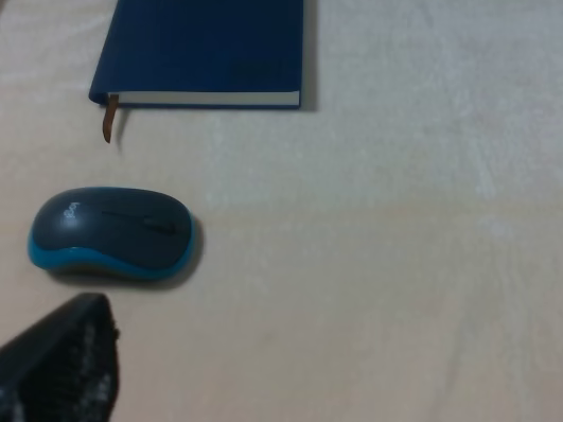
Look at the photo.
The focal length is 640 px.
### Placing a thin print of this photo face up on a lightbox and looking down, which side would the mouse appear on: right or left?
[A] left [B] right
[A] left

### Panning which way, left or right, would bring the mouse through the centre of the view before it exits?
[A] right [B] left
[B] left

